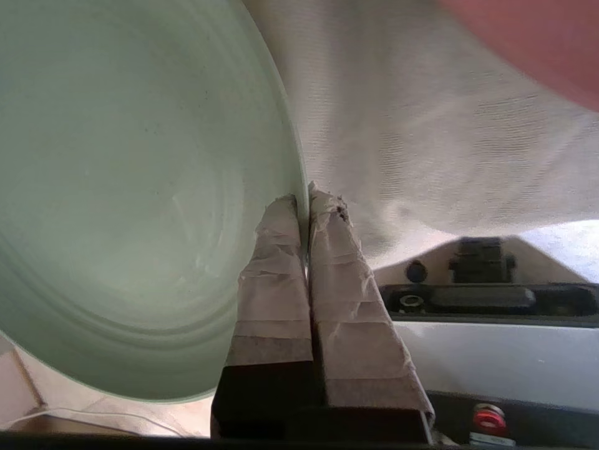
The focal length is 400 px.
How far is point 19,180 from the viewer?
175mm

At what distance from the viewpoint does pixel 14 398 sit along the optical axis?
135.6 centimetres

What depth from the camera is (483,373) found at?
42.3 cm

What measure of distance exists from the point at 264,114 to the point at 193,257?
0.079 m

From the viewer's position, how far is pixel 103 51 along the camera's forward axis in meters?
0.142

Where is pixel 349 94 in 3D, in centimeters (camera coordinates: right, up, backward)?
(1.6, 4.3, -13.5)

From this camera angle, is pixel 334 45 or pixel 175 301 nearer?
pixel 334 45

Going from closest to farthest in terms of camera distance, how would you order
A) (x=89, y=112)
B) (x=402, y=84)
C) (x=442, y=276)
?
1. (x=402, y=84)
2. (x=89, y=112)
3. (x=442, y=276)

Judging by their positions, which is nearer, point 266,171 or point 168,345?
point 266,171

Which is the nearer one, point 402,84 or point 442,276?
point 402,84

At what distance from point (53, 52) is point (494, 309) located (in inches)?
16.54

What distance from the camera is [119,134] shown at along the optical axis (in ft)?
0.525

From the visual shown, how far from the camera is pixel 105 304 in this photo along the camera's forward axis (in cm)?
19.2

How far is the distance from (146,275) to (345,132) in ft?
0.373

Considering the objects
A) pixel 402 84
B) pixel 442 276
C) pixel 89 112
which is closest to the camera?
pixel 402 84

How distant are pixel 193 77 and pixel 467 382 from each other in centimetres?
42.7

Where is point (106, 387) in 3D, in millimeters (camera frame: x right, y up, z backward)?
(-88, -74, -175)

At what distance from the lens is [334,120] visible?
144 mm

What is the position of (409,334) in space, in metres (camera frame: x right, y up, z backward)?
(0.117, -0.117, -0.440)

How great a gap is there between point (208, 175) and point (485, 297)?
1.213 feet

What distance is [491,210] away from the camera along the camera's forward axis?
5.76 inches

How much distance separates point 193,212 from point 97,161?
0.050 m

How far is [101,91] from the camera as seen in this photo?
15.2cm
